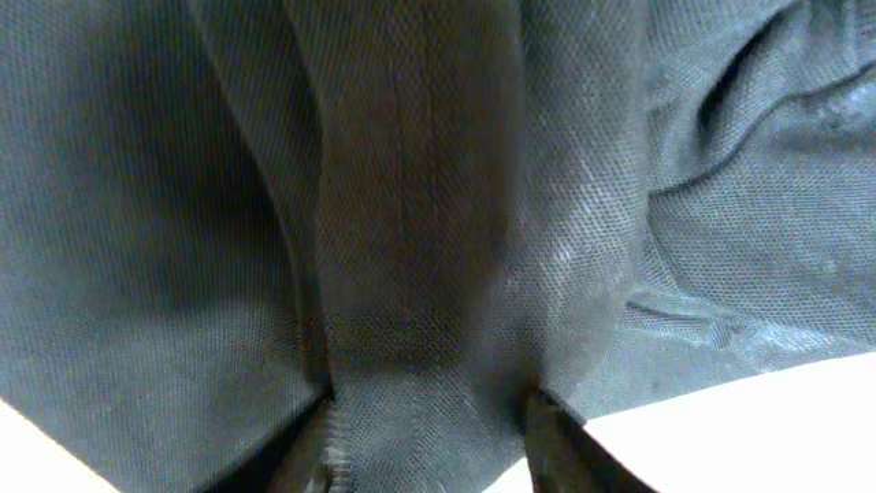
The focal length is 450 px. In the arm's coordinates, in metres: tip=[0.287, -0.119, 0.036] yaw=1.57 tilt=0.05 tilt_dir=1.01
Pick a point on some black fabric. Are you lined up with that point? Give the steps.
Black fabric: pixel (418, 207)
Where the gripper would land: (435, 404)
Offset right in the picture: about -0.003 m
Offset up in the picture: about 0.045 m
Picture right, in the arm's axes = (cos(yaw), sin(yaw)) = (cos(1.57), sin(1.57)) = (0.001, 1.000)
Picture up, in the arm's axes = (-sin(yaw), cos(yaw)) = (-1.000, 0.001)
Move = offset right * picture right + offset up * picture up = -0.003 * (0.001, 1.000) + 0.045 * (-1.000, 0.001) = (-0.045, -0.003) m
Target = tip + move = (0.287, -0.119) + (-0.045, -0.003) = (0.242, -0.122) m
Distance to move = sqrt((-0.045)^2 + (-0.003)^2) = 0.045 m
Lined up (within 0.02 m)? 0.045 >= 0.02, so no
